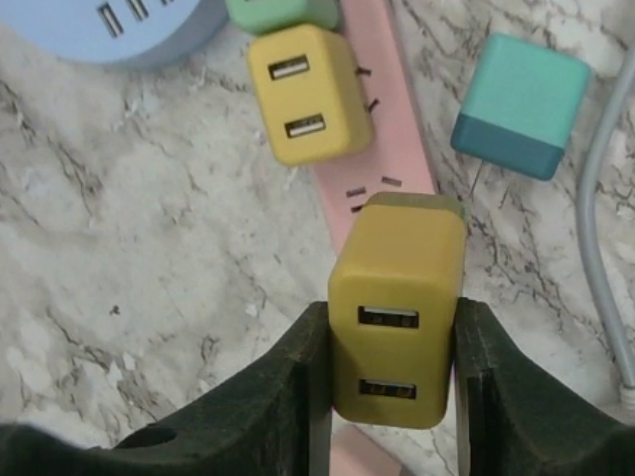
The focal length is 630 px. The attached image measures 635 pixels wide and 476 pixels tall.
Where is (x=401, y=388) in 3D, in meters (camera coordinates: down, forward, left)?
(0.032, 0.133, -0.018)

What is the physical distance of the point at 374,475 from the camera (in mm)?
264

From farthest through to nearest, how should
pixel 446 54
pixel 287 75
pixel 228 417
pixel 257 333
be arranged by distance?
pixel 257 333
pixel 446 54
pixel 287 75
pixel 228 417

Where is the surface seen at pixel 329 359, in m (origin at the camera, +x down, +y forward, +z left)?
(0.026, 0.133, -0.003)

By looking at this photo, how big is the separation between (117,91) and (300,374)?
0.22 metres

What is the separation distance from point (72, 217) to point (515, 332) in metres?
0.20

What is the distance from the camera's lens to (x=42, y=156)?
11.97 inches

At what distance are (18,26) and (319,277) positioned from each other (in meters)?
0.15

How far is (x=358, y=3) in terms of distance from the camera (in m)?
0.22

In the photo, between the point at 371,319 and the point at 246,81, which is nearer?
the point at 371,319

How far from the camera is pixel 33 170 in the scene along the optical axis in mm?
306

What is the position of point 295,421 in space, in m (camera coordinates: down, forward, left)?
(0.028, 0.098, 0.003)

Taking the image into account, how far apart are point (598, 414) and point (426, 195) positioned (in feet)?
0.28

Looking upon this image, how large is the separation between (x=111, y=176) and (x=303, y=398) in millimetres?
218

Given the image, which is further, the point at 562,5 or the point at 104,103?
the point at 104,103

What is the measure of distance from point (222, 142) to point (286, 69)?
0.09m

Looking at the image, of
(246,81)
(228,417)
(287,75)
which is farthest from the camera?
(246,81)

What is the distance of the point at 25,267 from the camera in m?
0.32

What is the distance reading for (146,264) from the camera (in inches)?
11.82

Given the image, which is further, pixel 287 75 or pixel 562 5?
pixel 562 5

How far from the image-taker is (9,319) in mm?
325

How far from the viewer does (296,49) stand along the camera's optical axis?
0.622ft

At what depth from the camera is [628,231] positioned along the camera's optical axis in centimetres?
23.9
